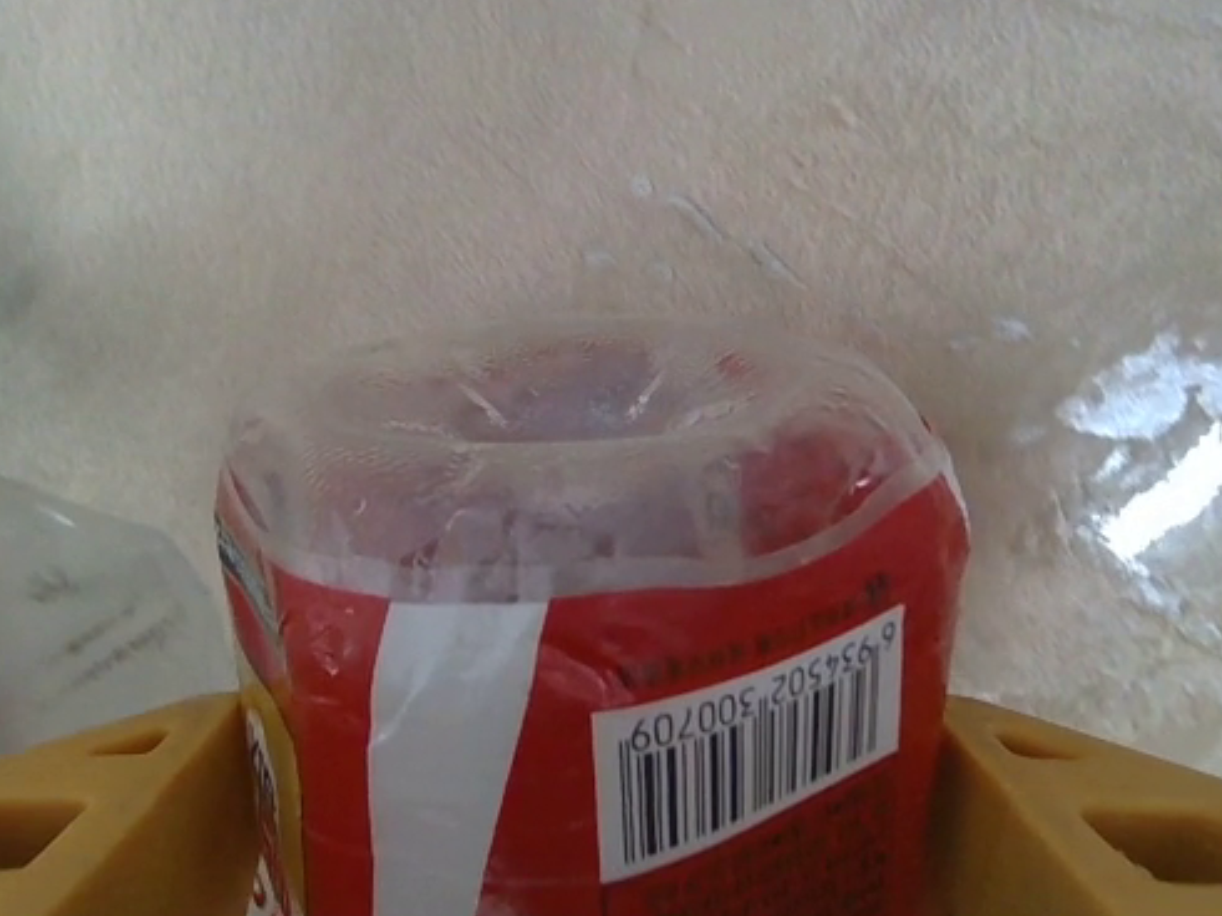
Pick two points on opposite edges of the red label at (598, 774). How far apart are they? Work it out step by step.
Actual size ≈ 4.9 cm
Endpoints: (298, 812), (938, 733)
Size in the image = √((938 − 298)² + (812 − 733)²) = 645 px
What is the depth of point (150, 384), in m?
0.134
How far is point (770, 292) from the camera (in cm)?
11.2
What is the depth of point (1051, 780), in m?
0.073
